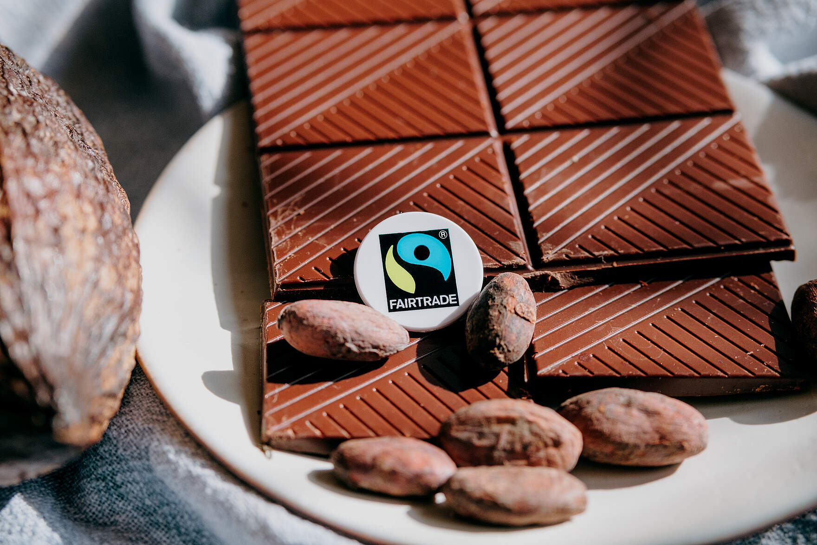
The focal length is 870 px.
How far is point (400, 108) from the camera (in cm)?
16.0
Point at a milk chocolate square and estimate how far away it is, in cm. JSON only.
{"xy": [647, 195], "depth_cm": 15.0}
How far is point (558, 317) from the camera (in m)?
0.139
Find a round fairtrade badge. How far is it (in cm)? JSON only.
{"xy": [418, 271], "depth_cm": 13.9}
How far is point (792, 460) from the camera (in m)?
0.127
